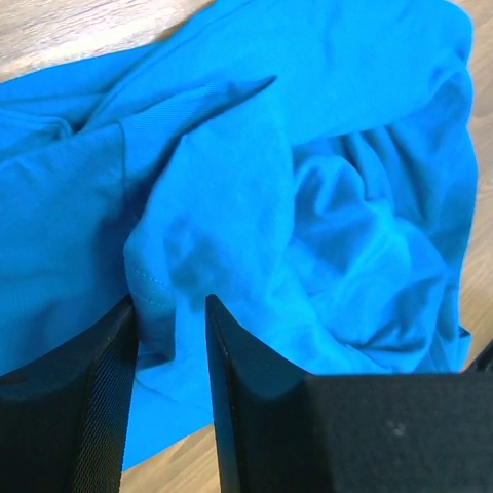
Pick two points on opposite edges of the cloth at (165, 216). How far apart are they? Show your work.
Physical size ≈ 18.2 cm
Edges: (165, 41), (165, 446)
Size in the image = 446 - 41 = 405 px
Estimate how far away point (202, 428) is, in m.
0.225
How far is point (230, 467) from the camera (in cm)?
6.6
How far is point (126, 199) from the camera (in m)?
0.141
